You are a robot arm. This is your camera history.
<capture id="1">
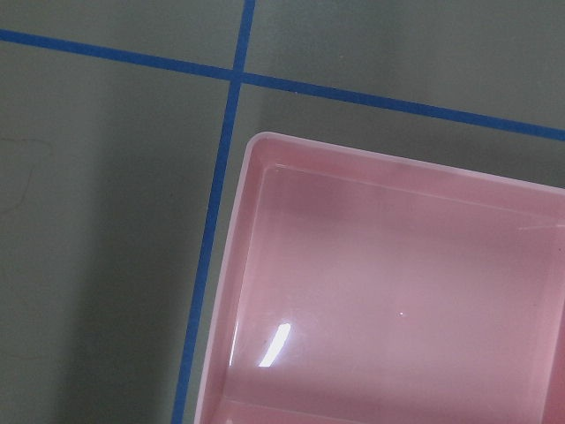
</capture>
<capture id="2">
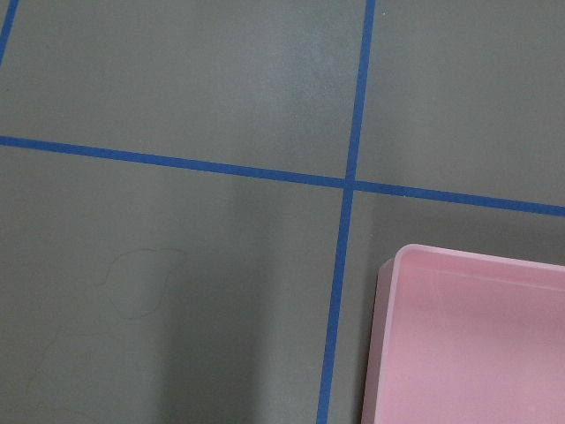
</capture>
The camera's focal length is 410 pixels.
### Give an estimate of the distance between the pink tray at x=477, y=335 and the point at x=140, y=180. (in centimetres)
About 36.9 centimetres.

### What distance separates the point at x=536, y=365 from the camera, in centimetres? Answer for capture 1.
Maybe 38.5 centimetres.

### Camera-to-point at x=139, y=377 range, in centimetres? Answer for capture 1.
The depth is 37.9 centimetres.

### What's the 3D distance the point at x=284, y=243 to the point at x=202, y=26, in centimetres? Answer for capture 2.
I'd say 25.8 centimetres.

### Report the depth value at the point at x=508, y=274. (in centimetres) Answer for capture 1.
Around 38.5 centimetres.

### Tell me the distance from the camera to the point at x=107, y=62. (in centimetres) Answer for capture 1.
The depth is 37.6 centimetres.

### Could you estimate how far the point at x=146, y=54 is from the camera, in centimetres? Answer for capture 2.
Its depth is about 44.8 centimetres.

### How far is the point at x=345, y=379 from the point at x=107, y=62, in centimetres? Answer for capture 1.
Best guess: 36.8 centimetres.

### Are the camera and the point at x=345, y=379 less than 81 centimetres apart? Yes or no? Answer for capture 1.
Yes

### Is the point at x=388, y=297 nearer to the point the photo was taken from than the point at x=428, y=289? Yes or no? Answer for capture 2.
Yes

